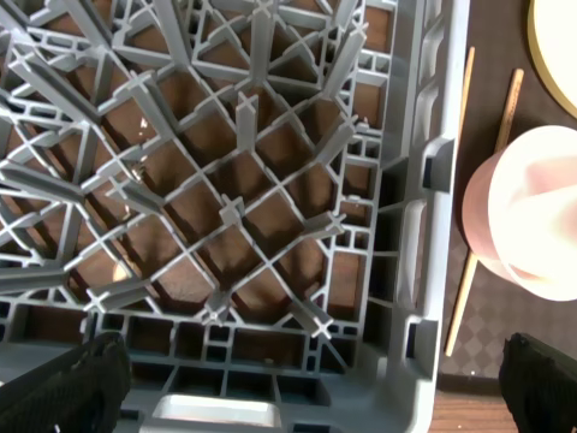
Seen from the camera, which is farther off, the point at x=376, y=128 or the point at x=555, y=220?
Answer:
The point at x=376, y=128 sits farther back.
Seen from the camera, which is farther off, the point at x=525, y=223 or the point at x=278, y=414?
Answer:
The point at x=525, y=223 sits farther back.
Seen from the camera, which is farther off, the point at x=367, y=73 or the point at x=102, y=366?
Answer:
The point at x=367, y=73 sits farther back.
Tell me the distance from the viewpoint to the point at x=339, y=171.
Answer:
Its depth is about 28.3 cm.
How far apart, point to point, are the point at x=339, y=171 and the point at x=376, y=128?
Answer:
I get 5.0 cm.
